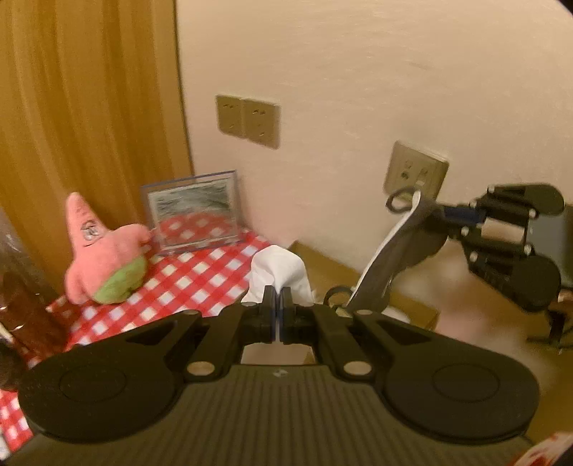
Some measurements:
Judging by eye, the surface at (x=284, y=170) is 19.9 inches from the camera.
The surface at (x=329, y=27) sits 11.5 inches from the camera.
The depth gap between the dark grey fabric eye mask at pixel (x=390, y=265) and the farther brown cardboard box at pixel (x=412, y=304) is 8.0 inches.
Seen from the camera, the surface at (x=152, y=228) lies at a depth of 22.2 inches.
The surface at (x=309, y=182) lies at roughly 19.0 inches from the camera.
The depth of the surface at (x=189, y=41) is 18.4 inches.
